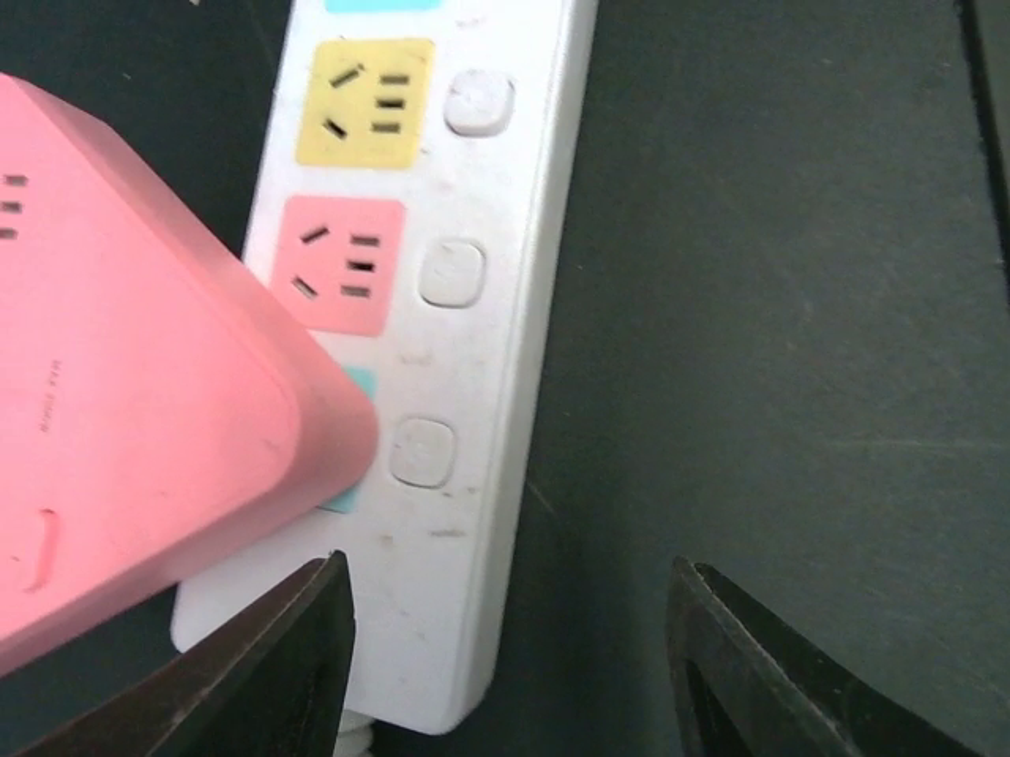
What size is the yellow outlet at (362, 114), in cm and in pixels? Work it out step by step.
Real size ≈ 3.3 cm
Edges: (355, 166), (374, 41)
Size in the image = √((374 - 355)² + (166 - 41)²) = 126 px
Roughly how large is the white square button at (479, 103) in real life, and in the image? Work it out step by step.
Real size ≈ 1.6 cm
Edges: (447, 103), (513, 103)
Size in the image = 513 - 447 = 66 px
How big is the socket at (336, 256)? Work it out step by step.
Real size ≈ 3.3 cm
Edges: (323, 329), (347, 199)
Size in the image = √((347 - 323)² + (329 - 199)²) = 132 px
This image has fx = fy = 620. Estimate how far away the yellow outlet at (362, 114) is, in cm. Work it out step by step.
Depth = focal length · real size / size in the image = 620 · 3.3 / 126 = 16.2 cm
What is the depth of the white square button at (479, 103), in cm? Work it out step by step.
Depth = focal length · real size / size in the image = 620 · 1.6 / 66 = 15.0 cm
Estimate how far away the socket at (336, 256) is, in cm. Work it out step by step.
Depth = focal length · real size / size in the image = 620 · 3.3 / 132 = 15.5 cm
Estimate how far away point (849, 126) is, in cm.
15.3
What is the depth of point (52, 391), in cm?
13.3
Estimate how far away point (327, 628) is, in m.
0.092
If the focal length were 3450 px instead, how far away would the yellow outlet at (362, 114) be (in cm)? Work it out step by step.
Depth = focal length · real size / size in the image = 3450 · 3.3 / 126 = 90.4 cm
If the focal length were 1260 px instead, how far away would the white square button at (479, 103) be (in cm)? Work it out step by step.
Depth = focal length · real size / size in the image = 1260 · 1.6 / 66 = 30.5 cm
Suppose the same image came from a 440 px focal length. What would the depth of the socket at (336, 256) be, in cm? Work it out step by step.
Depth = focal length · real size / size in the image = 440 · 3.3 / 132 = 11.0 cm
